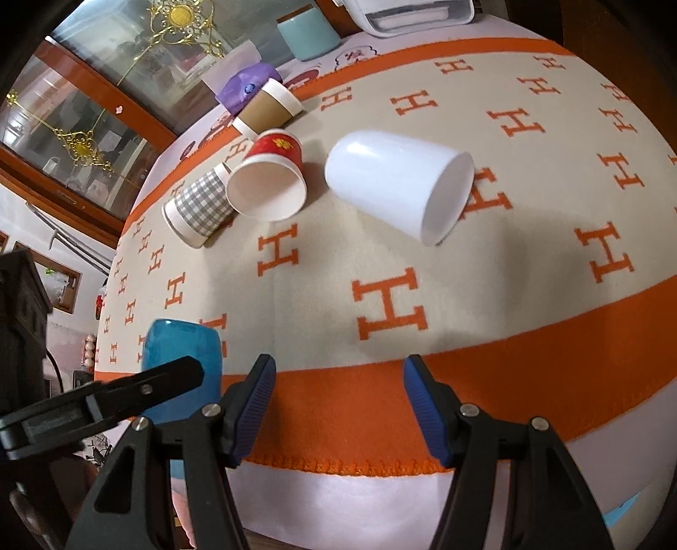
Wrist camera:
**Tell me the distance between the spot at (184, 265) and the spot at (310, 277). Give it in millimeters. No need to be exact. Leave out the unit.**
204

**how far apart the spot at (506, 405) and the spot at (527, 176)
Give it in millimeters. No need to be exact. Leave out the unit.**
167

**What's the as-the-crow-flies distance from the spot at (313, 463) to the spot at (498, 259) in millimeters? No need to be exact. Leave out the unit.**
186

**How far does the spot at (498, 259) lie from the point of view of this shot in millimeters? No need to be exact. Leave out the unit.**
144

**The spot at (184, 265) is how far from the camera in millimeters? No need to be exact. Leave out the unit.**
294

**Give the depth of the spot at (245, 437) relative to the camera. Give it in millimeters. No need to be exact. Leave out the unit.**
75

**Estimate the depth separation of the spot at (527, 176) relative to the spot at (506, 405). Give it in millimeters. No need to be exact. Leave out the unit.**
32

